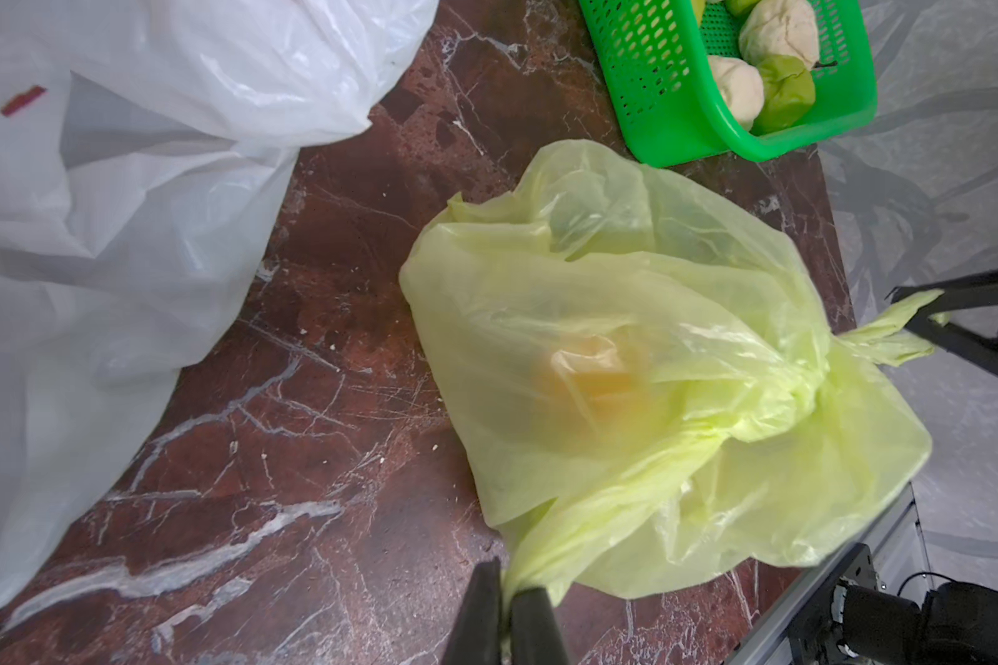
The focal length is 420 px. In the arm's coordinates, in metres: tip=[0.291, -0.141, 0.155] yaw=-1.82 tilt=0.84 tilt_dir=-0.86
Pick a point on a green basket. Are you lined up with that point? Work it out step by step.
Green basket: pixel (678, 122)
Spot straight below the gripper: (353, 498)
Gap right in the picture: about 0.203 m
Gap up in the picture: about 0.241 m
Picture right, in the arm's axes = (cos(yaw), sin(yaw)) = (cos(-1.82), sin(-1.82)) = (-0.247, -0.969)
Picture up, in the arm's axes = (-sin(yaw), cos(yaw)) = (0.969, -0.247)
Move = gap right * picture right + gap up * picture up = 0.203 * (-0.247, -0.969) + 0.241 * (0.969, -0.247) = (0.183, -0.256) m
New position = tip + move = (0.291, -0.141) + (0.183, -0.256) = (0.474, -0.397) m
Distance to move = sqrt(0.183^2 + (-0.256)^2) = 0.315 m
Lined up (within 0.02 m)? 0.315 >= 0.02, so no
